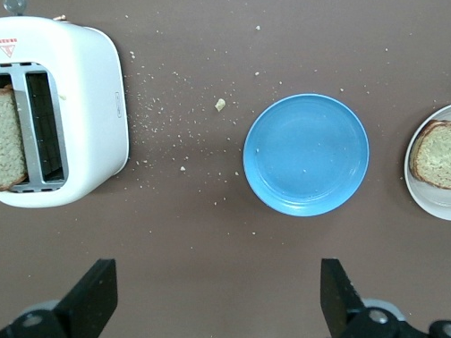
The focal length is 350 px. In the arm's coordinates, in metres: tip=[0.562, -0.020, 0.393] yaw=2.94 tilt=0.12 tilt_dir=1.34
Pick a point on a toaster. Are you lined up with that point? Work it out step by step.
Toaster: at (61, 66)
Going straight down, the gripper lands at: (236, 123)
Offset right in the image ≈ -0.187 m
Offset up in the image ≈ 0.096 m
Image right, in the arm's axes = (cos(yaw), sin(yaw)) = (cos(2.94), sin(2.94)) = (-0.980, 0.200)
Image up, in the arm's axes = (-sin(yaw), cos(yaw)) = (-0.200, -0.980)
Move = offset right × image right + offset up × image up = -0.187 × (-0.980, 0.200) + 0.096 × (-0.200, -0.980) = (0.164, -0.131) m
New position = tip + move = (0.562, -0.020) + (0.164, -0.131) = (0.726, -0.151) m
Length of the move = √(0.164² + (-0.131)²) = 0.210 m
Lined up (within 0.02 m)? 0.210 ≥ 0.02, so no
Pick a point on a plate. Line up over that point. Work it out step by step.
Plate: at (305, 153)
Going straight down, the gripper lands at: (236, 123)
Offset right in the image ≈ 0.110 m
Offset up in the image ≈ -0.051 m
Image right, in the arm's axes = (cos(yaw), sin(yaw)) = (cos(2.94), sin(2.94)) = (-0.980, 0.200)
Image up, in the arm's axes = (-sin(yaw), cos(yaw)) = (-0.200, -0.980)
Move = offset right × image right + offset up × image up = 0.110 × (-0.980, 0.200) + (-0.051) × (-0.200, -0.980) = (-0.098, 0.072) m
New position = tip + move = (0.562, -0.020) + (-0.098, 0.072) = (0.464, 0.052) m
Length of the move = √((-0.098)² + 0.072²) = 0.122 m
Lined up already (within 0.02 m)? 0.122 ≥ 0.02, so no
